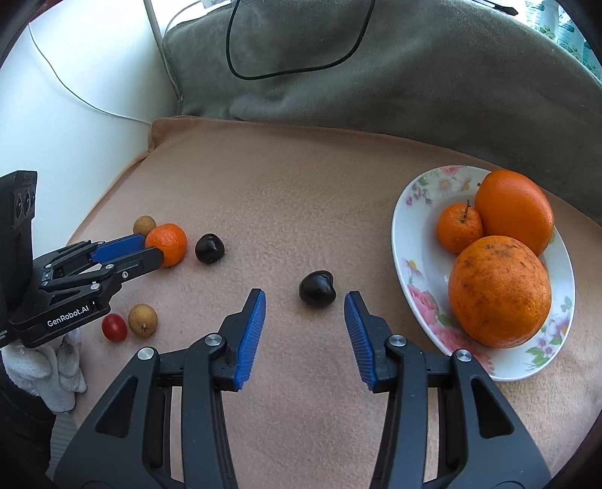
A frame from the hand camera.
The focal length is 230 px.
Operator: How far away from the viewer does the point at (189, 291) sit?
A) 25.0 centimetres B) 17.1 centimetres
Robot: B
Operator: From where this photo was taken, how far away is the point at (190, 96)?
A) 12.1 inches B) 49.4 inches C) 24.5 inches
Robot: A
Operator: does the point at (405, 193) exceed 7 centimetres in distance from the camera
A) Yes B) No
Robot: A
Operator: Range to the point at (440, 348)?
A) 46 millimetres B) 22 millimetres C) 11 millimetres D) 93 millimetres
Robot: D
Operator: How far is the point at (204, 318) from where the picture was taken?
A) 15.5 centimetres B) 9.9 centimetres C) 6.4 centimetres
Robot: A
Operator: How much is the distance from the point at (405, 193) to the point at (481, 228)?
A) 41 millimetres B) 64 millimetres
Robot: B
